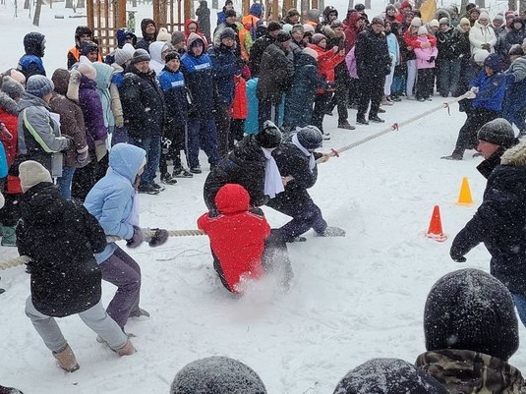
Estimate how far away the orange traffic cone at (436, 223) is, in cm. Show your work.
Opposite edges: (434, 205), (442, 241)
True span ≈ 36.3 cm
Apparent span = √((442 − 434)² + (241 − 205)²) = 37 px
Focal length ≈ 710 px
Depth = focal length × true span / apparent span = 710 × 36.3 / 37 = 696.6 cm
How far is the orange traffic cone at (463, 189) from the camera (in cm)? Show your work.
Opposite edges: (466, 177), (460, 205)
True span ≈ 33.3 cm
Apparent span = √((466 − 460)² + (205 − 177)²) = 29 px
Depth = focal length × true span / apparent span = 710 × 33.3 / 29 = 815.3 cm
